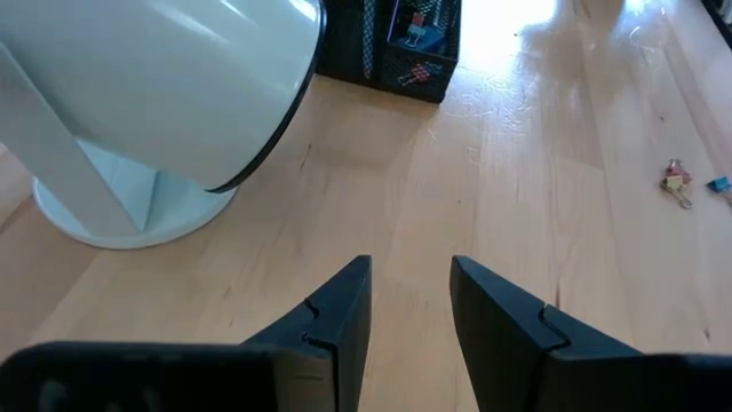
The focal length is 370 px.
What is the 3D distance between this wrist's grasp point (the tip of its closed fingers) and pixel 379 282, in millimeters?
89

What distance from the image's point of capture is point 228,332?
0.17 m

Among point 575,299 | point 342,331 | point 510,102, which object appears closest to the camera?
point 342,331

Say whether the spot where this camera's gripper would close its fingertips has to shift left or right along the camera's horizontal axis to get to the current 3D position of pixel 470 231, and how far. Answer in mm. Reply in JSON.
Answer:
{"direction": "right", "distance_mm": 52}

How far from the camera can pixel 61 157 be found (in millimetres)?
129

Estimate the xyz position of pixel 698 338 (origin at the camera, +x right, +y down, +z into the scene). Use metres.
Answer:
(0.186, 0.072, 0.207)

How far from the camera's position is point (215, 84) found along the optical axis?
128mm

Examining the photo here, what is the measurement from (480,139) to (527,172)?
0.04m

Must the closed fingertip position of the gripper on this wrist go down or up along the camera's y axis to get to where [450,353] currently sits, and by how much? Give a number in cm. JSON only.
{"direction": "down", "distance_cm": 5.1}

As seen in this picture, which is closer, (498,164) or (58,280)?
(58,280)

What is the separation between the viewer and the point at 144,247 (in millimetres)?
187

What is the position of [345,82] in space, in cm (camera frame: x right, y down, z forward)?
(-1.8, -9.9, 28.8)

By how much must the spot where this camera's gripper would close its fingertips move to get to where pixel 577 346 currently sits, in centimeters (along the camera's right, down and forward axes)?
(2.2, 0.2, -5.2)

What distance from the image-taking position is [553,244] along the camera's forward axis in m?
0.23

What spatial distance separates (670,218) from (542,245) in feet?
0.36

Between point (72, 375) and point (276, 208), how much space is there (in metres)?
0.18

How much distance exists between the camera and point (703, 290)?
0.23 meters

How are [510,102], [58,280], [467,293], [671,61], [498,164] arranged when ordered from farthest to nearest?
[671,61]
[510,102]
[498,164]
[58,280]
[467,293]

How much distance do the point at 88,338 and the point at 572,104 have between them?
1.206 ft

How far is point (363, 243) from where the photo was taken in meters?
0.21

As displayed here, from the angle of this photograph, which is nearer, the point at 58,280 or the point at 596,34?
the point at 58,280

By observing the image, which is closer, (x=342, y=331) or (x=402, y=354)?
(x=342, y=331)

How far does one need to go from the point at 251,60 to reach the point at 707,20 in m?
0.61

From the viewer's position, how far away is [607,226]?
24.5 cm

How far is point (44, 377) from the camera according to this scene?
0.114 ft

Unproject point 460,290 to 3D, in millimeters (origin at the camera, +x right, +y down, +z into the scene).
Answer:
(23, 20, 91)

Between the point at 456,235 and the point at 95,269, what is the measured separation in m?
0.19
